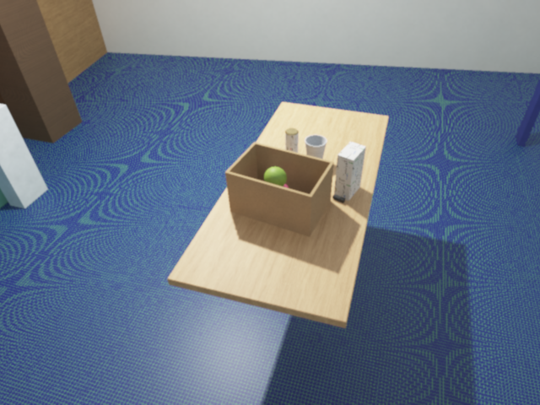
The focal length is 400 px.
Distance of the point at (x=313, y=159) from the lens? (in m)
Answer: 1.36 m
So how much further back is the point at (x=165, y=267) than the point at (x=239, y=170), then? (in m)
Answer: 0.83 m
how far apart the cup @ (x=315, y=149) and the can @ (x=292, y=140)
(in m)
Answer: 0.10 m
